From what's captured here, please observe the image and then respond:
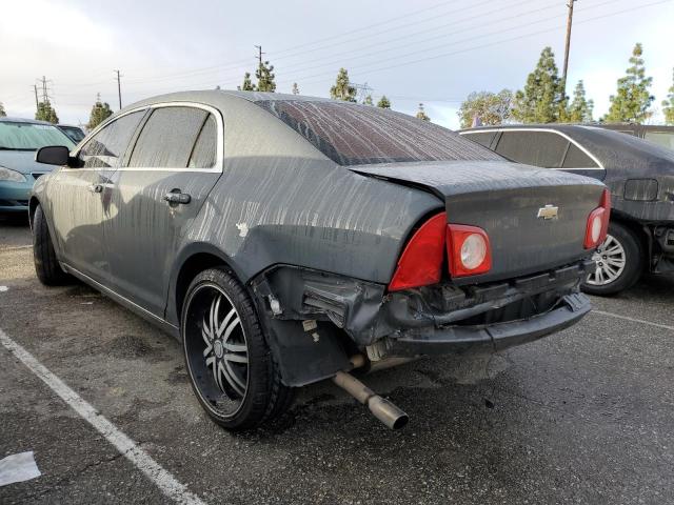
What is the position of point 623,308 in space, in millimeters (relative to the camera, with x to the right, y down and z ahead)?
(2568, 504, 4613)

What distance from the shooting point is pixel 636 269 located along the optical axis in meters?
4.73

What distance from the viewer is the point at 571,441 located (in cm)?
245

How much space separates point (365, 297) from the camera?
1815mm

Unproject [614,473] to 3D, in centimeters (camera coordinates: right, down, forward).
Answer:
(119, 95, 221)

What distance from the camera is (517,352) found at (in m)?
3.49

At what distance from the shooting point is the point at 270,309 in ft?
6.89

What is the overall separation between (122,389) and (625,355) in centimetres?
322

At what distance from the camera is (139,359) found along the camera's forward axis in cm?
324

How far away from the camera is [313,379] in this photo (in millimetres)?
2100

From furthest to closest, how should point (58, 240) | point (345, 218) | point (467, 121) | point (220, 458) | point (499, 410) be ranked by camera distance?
point (467, 121), point (58, 240), point (499, 410), point (220, 458), point (345, 218)

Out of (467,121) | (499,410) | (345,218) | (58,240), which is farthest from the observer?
(467,121)

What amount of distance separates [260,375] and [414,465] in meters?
0.77

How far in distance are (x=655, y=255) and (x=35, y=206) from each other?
5713mm

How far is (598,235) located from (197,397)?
7.06 ft

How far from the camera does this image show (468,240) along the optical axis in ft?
6.07

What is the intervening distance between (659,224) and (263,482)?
4135 mm

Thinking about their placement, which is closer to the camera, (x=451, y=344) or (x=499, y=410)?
(x=451, y=344)

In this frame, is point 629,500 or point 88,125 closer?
point 629,500

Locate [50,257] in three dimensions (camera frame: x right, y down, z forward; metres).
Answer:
(-2.52, 0.04, 4.52)

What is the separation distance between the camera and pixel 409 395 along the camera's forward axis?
2852 mm

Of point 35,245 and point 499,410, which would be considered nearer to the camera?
point 499,410

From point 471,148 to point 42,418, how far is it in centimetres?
266
